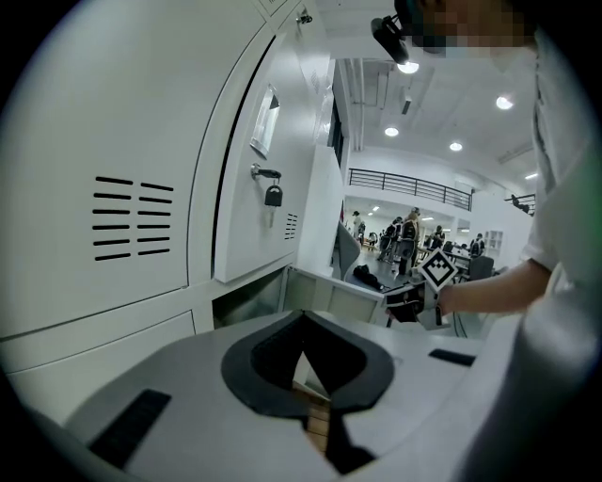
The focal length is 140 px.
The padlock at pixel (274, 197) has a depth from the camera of 6.7 inches.
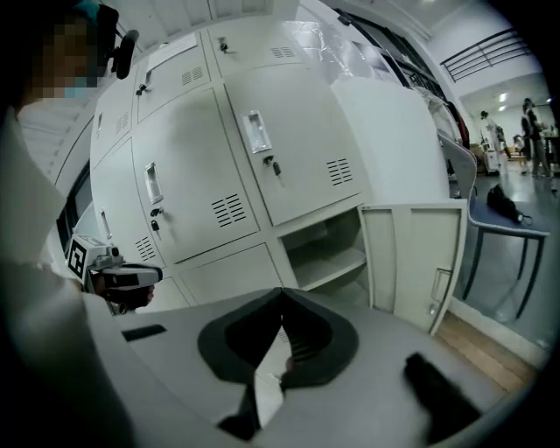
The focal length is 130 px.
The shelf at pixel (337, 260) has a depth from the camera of 19.4 inches.
